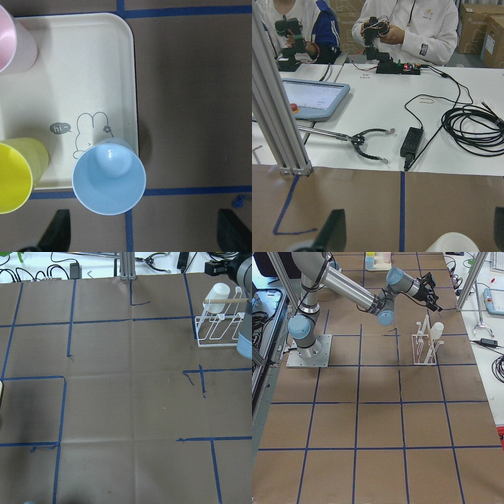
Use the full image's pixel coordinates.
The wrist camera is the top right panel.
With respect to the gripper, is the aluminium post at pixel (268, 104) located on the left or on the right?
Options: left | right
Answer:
left
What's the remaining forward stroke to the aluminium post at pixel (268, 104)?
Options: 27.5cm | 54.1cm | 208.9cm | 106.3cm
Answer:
27.5cm
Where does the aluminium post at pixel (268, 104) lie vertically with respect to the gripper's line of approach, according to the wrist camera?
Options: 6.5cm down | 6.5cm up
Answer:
6.5cm up
